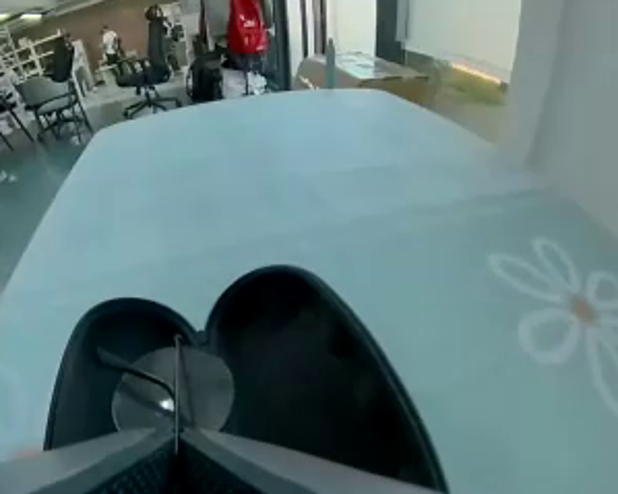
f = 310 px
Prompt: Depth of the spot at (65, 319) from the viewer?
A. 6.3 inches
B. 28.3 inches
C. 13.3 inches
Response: A

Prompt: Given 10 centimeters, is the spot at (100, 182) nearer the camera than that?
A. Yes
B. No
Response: B

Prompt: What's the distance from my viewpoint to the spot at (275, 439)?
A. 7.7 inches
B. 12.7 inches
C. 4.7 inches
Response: C

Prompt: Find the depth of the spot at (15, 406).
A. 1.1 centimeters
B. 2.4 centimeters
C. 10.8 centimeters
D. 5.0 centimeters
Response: C

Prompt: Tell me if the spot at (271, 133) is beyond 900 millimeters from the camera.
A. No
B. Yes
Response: A

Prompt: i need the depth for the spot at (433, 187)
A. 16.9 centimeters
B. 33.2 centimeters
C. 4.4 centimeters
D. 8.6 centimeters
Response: B

